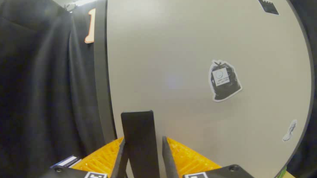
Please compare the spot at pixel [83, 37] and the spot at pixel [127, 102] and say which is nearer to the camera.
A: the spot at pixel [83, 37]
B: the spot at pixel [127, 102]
B
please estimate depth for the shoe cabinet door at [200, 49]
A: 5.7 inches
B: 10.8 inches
A
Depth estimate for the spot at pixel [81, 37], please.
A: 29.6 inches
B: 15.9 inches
A
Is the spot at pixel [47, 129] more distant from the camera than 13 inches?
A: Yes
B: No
A
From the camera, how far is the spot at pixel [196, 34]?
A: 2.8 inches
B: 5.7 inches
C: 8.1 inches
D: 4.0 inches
B
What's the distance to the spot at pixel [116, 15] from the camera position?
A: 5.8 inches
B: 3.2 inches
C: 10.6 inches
A
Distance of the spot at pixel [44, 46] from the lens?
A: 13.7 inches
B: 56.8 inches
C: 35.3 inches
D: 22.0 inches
D
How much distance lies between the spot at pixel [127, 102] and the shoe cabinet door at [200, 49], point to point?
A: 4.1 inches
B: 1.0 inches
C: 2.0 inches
A
